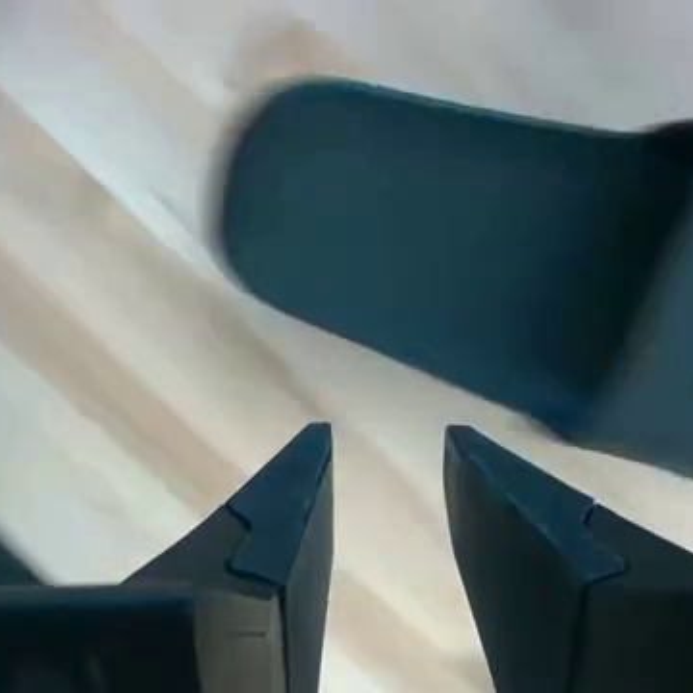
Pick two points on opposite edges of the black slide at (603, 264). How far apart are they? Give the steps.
Real span: about 10.0 cm
Edge pixels: (556, 432), (640, 134)
Apparent span = sqrt((640 - 556)^2 + (432 - 134)^2) = 310 px
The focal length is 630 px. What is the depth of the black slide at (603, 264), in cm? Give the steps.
Distance = focal length * real span / apparent span = 630 * 10.0 / 310 = 20.3 cm
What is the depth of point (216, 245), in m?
0.230
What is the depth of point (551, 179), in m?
0.202
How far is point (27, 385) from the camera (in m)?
0.252
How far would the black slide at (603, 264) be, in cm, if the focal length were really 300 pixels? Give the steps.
Distance = focal length * real span / apparent span = 300 * 10.0 / 310 = 9.7 cm
